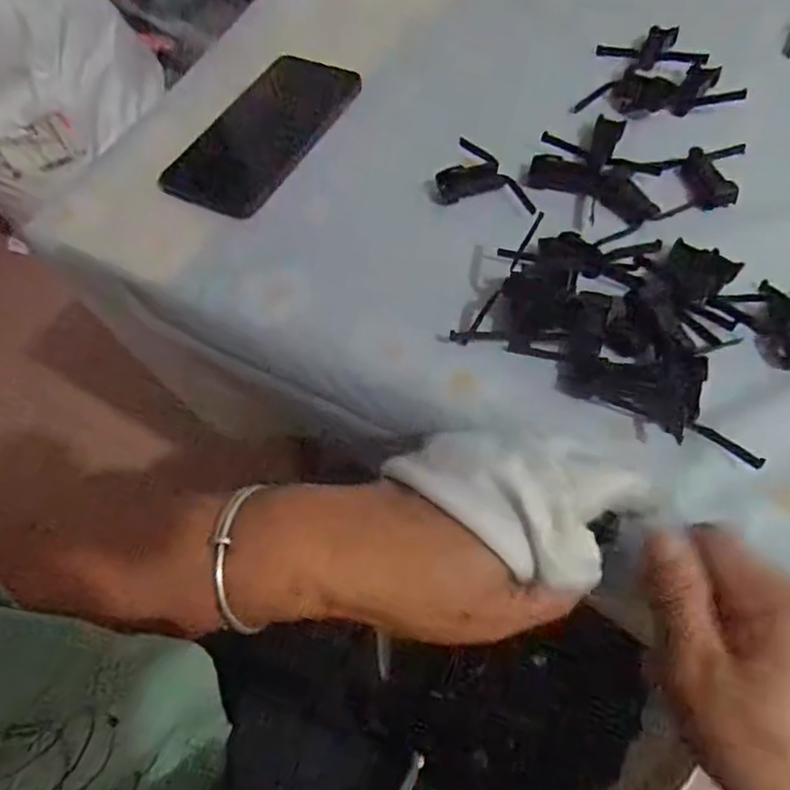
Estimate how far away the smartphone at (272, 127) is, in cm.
46.0
